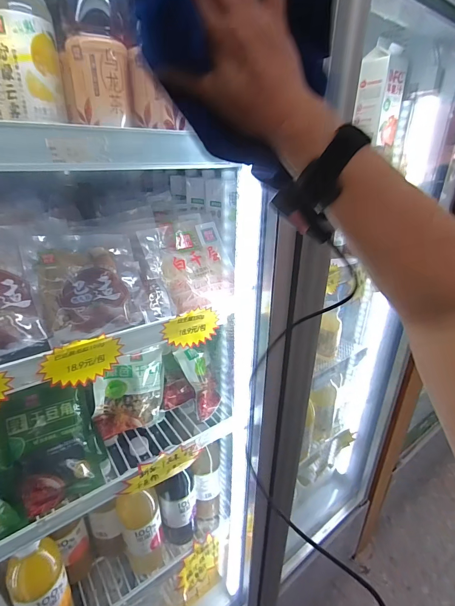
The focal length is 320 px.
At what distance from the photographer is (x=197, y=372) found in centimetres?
65.0

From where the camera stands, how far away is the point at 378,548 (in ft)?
4.600

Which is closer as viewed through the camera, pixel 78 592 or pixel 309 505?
pixel 78 592

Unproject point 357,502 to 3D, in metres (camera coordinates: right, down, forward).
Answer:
(0.476, 0.733, 1.190)

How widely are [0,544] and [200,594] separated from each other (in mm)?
672

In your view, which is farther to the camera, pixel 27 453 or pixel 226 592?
pixel 226 592

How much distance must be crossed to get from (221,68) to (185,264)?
309mm

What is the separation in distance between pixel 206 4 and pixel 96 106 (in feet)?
0.879

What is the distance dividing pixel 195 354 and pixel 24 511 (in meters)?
0.352

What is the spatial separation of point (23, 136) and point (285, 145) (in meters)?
0.236

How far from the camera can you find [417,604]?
3.963ft

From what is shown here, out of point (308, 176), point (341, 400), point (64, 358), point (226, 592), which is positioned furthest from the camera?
point (341, 400)

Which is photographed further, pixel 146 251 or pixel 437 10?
pixel 437 10

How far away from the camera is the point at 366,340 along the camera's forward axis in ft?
3.145

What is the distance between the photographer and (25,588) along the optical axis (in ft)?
1.729

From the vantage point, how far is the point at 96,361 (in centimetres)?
41.3

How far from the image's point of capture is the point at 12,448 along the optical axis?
1.574 ft

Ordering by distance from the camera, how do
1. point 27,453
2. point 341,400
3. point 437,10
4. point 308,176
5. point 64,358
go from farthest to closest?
point 341,400, point 437,10, point 27,453, point 64,358, point 308,176

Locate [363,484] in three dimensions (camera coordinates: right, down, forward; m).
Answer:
(0.488, 0.651, 1.164)

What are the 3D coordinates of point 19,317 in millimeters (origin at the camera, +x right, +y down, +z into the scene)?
(-252, 18, 393)

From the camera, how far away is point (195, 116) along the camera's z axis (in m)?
0.288

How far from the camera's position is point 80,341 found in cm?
39.1

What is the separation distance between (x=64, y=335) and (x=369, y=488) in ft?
3.977
